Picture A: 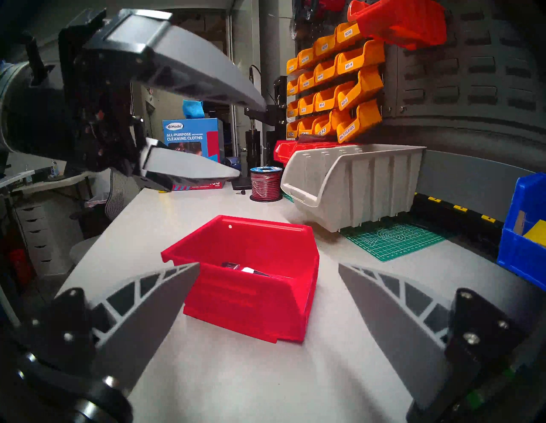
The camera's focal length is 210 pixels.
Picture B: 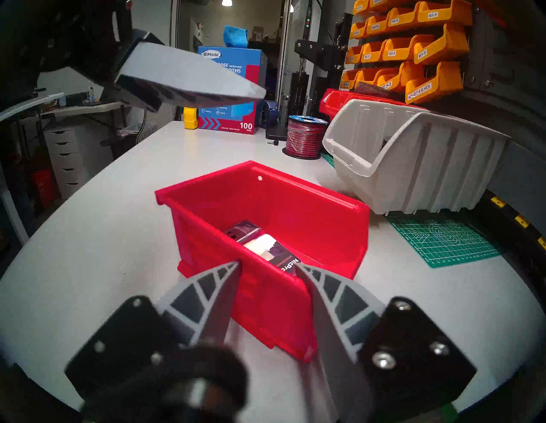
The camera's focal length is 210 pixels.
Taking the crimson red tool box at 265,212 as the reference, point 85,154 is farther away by 1.30 m.
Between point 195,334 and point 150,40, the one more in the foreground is point 195,334.
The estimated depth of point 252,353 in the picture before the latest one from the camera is 0.17 m.
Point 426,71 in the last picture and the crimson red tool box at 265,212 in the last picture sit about 0.47 m from each other.
